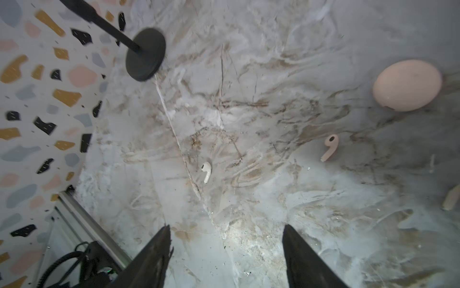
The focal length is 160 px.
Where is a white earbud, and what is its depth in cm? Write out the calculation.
Location: (206, 166)
Endpoints: (205, 162), (208, 179)
Size in pixels = √((208 - 205)² + (179 - 162)²) = 17 px
Real size ≈ 2.7 cm
Depth = focal length · real size / size in pixels = 160 · 2.7 / 17 = 25.4 cm
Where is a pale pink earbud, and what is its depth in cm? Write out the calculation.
Location: (331, 142)
Endpoints: (327, 158), (333, 134)
Size in pixels = √((333 - 327)² + (158 - 134)²) = 25 px
Real size ≈ 2.9 cm
Depth = focal length · real size / size in pixels = 160 · 2.9 / 25 = 18.6 cm
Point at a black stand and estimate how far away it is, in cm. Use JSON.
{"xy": [147, 47], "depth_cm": 35.7}
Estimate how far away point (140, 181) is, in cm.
33.1
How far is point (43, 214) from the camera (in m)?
0.45
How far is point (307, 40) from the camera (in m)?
0.23
